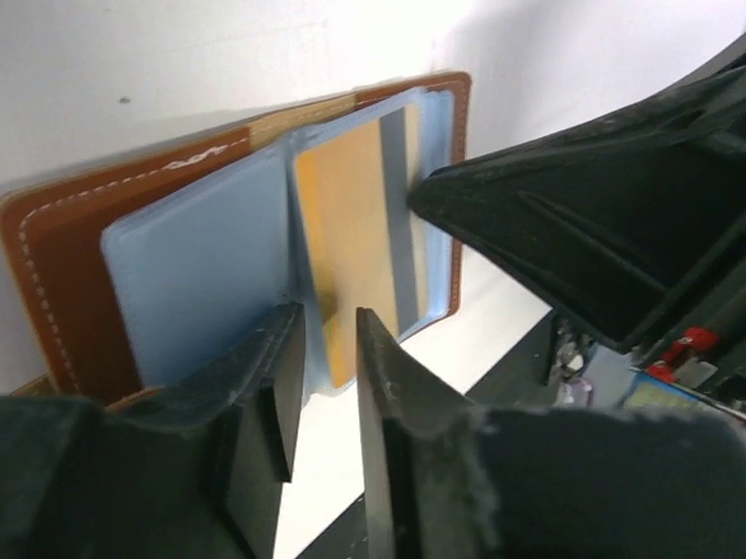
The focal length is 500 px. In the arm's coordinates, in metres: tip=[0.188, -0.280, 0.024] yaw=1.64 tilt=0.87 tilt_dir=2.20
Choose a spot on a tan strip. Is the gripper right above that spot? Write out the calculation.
Tan strip: pixel (275, 125)
Where the gripper would land: (312, 303)
Gap right in the image ~ -0.004 m
Gap up in the image ~ 0.053 m
Image right, in the arm's axes = (cos(yaw), sin(yaw)) = (cos(1.64), sin(1.64)) = (-0.069, 0.998)
Image up, in the arm's axes = (-sin(yaw), cos(yaw)) = (-0.998, -0.069)
Move = gap right * image right + gap up * image up = -0.004 * (-0.069, 0.998) + 0.053 * (-0.998, -0.069) = (-0.053, -0.008) m
New position = tip + move = (0.188, -0.280) + (-0.053, -0.008) = (0.135, -0.288) m
Distance to move = sqrt((-0.053)**2 + (-0.008)**2) = 0.054 m
Lined up (within 0.02 m)? 0.054 >= 0.02, so no
